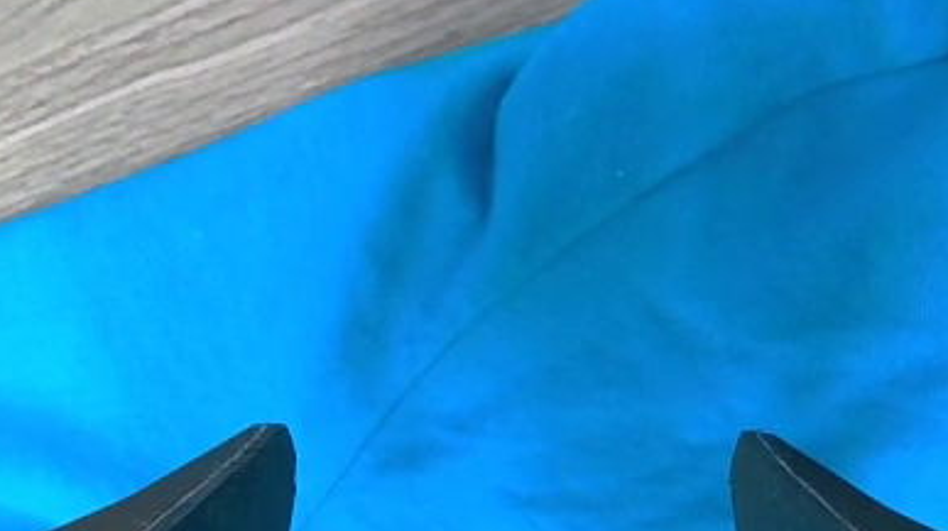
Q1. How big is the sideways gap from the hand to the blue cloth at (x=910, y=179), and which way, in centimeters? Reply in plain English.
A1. Roughly 6.3 centimetres right for the blue cloth at (x=910, y=179).

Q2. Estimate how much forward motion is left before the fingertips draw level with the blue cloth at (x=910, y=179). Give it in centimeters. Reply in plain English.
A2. About 3.5 centimetres along the axis.

